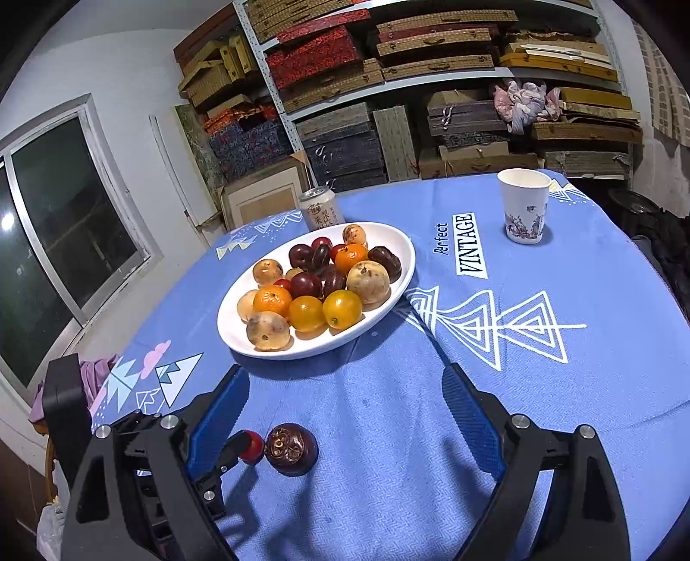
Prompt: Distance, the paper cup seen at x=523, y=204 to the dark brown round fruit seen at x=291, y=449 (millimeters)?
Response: 339mm

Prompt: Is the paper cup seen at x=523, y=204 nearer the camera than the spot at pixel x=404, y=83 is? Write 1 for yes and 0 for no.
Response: 1

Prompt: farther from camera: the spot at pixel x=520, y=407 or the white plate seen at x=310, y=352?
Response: the white plate seen at x=310, y=352

